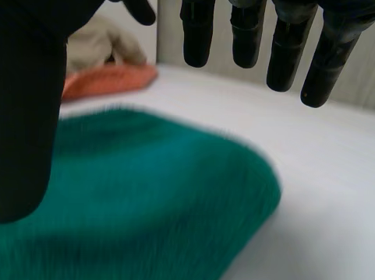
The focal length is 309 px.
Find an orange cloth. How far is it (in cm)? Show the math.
Pixel: (105, 80)
Endpoints: (106, 64), (111, 93)
Span in the image = √((111 - 106)² + (93 - 64)²) = 29 px
Physical span ≈ 4.8 cm
Depth = focal length · physical span / span in the image = 309 · 4.8 / 29 = 51.1 cm
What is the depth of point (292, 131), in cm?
40.5
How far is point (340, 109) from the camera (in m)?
0.55
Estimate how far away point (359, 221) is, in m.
0.23
